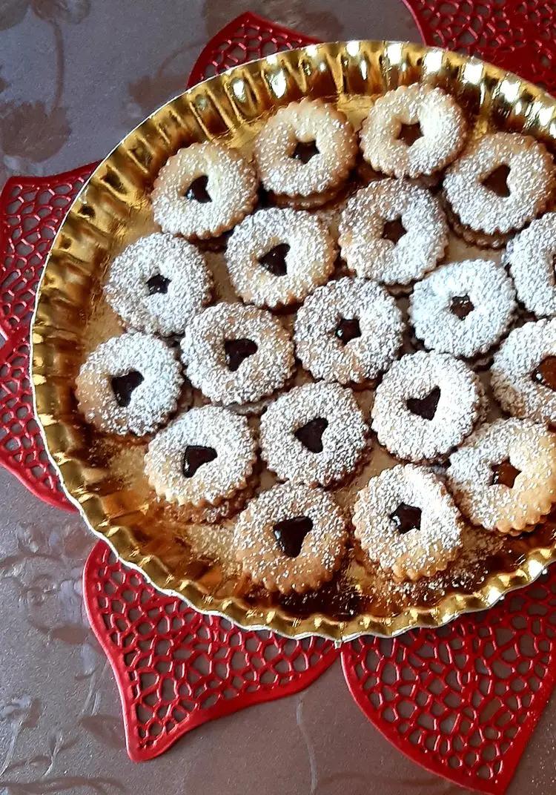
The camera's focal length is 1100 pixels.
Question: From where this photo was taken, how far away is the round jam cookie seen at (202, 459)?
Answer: 48.4 cm.

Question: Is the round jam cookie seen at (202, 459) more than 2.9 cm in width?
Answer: Yes.

